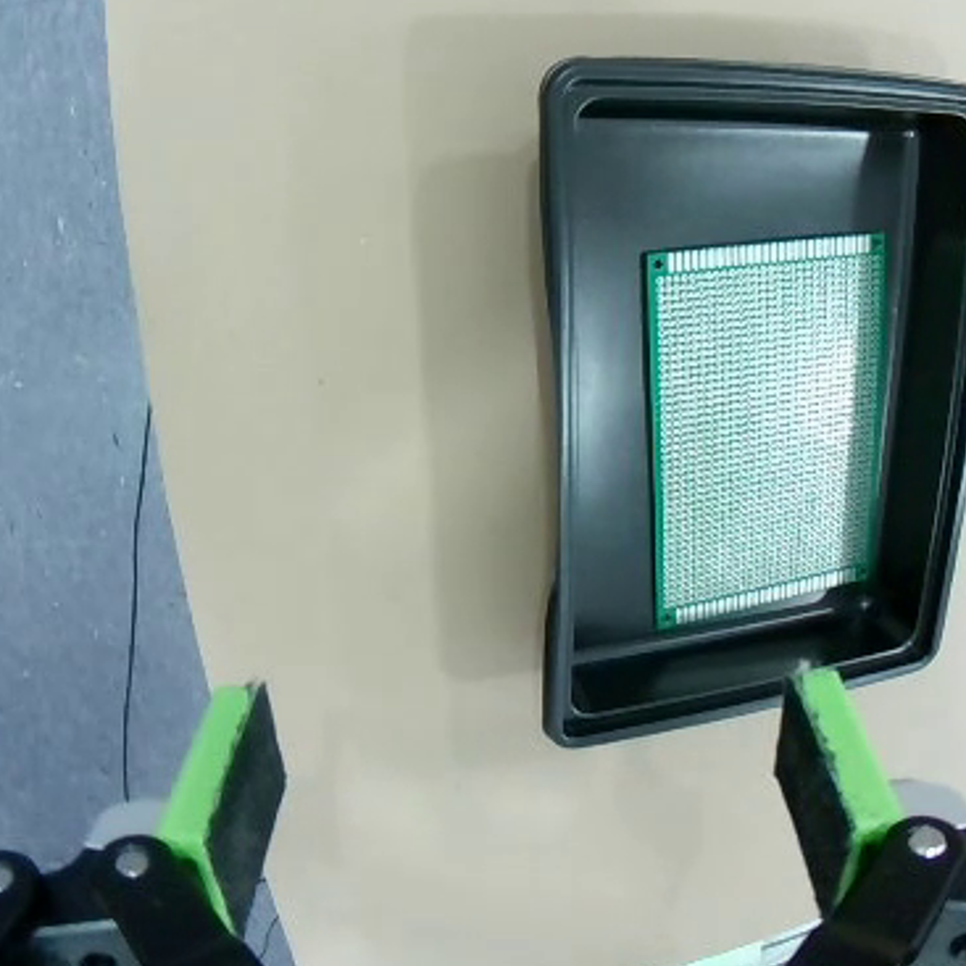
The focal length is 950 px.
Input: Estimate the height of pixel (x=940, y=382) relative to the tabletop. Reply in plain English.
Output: Measured up from the tabletop, pixel (x=940, y=382) is at 0.023 meters.
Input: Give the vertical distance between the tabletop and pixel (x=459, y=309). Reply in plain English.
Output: Pixel (x=459, y=309) is 0.000 meters above the tabletop.
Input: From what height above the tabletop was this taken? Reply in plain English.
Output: The lens's height over the tabletop is 0.243 meters.
